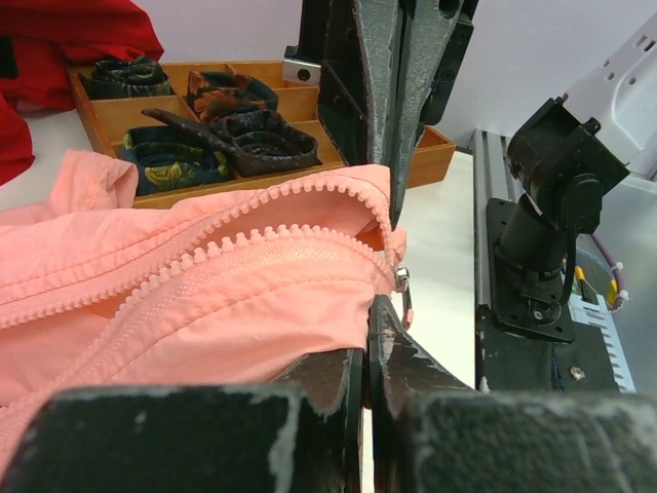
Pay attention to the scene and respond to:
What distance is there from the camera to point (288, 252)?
114mm

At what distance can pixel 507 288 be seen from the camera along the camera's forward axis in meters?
0.384

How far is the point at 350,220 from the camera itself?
0.461ft

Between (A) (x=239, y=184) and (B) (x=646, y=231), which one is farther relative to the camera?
(B) (x=646, y=231)

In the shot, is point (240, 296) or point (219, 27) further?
point (219, 27)

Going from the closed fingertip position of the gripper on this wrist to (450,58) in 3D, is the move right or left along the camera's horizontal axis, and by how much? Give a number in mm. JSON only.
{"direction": "right", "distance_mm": 40}

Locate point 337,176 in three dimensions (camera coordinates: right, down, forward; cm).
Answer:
(0.3, -2.2, 13.8)

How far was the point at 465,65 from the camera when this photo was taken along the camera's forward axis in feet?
2.016

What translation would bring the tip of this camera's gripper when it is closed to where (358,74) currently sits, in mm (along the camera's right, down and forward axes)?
(-2, -87, 26)

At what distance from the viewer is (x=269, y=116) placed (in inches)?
17.59

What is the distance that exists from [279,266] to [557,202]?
0.974 feet

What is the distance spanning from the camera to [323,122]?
7.46 inches

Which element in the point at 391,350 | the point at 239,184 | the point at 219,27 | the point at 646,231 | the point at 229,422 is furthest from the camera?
the point at 219,27

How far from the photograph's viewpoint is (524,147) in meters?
0.357

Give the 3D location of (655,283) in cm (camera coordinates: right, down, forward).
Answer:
(34.7, 4.0, 43.4)

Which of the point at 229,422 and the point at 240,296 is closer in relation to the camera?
the point at 229,422

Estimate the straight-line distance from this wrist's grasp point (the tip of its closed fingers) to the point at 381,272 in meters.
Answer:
0.017

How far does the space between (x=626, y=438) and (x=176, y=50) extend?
78.9 centimetres

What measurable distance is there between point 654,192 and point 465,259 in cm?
39.6

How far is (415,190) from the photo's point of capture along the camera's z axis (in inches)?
19.96

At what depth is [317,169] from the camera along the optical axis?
413 millimetres

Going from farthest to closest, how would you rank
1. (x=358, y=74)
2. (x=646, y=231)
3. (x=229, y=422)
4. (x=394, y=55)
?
(x=646, y=231) > (x=358, y=74) > (x=394, y=55) > (x=229, y=422)

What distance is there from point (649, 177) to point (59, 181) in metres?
0.746

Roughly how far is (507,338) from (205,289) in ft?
1.005

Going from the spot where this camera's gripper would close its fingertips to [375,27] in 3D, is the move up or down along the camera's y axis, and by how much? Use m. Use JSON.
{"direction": "up", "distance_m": 0.094}

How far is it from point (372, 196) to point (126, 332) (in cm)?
7.6

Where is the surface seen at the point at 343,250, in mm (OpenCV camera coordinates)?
(4, 1, 121)
